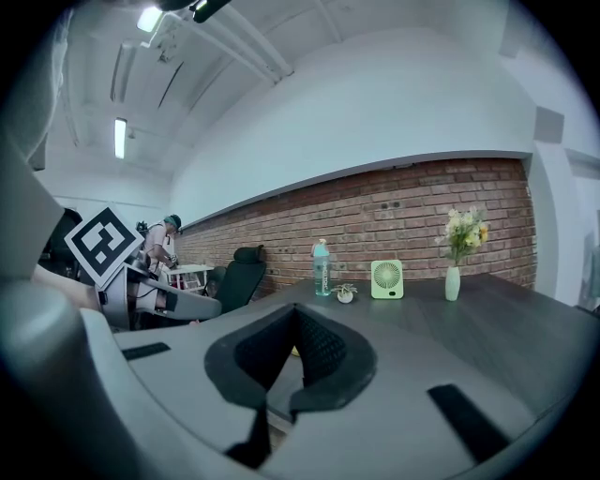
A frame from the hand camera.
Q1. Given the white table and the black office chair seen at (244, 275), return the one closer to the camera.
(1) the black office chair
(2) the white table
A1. 1

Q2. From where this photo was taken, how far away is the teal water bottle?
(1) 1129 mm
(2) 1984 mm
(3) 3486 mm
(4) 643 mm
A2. 4

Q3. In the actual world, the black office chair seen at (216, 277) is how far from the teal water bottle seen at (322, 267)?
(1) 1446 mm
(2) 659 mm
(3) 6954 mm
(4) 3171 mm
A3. 1

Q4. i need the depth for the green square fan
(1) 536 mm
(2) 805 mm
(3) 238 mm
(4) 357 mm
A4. 1

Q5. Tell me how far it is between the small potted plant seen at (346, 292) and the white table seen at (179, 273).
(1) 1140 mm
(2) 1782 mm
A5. 2

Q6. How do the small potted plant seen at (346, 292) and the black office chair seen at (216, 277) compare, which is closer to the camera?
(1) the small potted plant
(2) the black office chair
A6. 1

